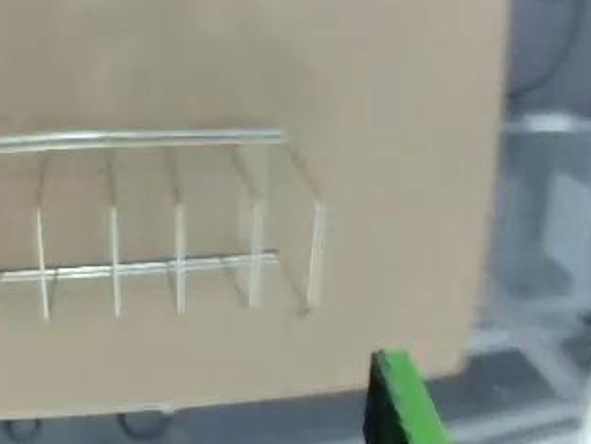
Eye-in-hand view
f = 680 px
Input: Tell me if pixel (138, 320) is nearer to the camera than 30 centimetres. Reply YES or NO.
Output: NO
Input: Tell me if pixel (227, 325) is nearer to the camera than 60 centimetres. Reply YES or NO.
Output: YES
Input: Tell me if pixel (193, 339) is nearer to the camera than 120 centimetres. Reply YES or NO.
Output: YES
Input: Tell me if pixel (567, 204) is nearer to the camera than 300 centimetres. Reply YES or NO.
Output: YES
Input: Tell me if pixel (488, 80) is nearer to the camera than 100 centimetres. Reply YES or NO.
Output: YES
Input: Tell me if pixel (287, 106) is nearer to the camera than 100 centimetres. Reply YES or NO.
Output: YES
